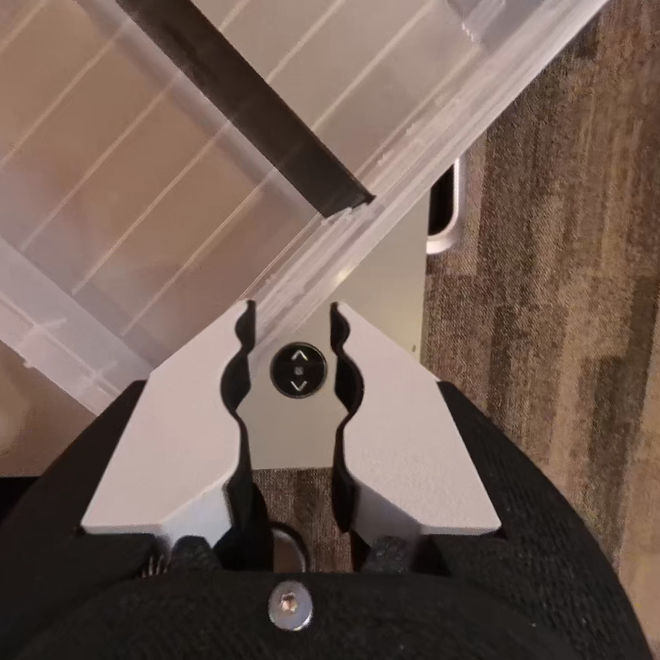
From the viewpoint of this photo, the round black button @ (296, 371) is 233 millimetres away.
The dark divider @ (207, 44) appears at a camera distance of 196 millimetres.
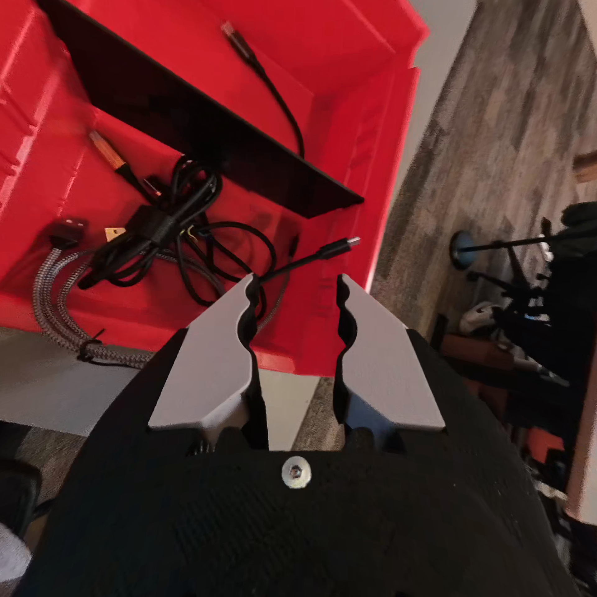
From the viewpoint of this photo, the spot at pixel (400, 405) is 67 millimetres away.
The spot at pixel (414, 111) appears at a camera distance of 345 millimetres.
